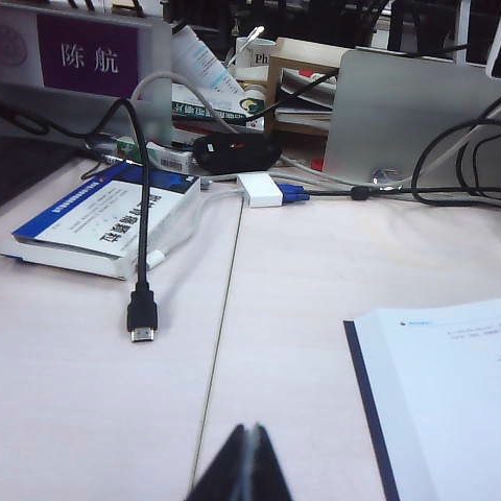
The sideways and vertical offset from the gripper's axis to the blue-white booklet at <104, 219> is 16.4 cm left and 10.1 cm down.
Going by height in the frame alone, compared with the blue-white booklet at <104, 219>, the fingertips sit lower.
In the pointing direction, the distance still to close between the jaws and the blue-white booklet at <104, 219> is 31.8 cm.
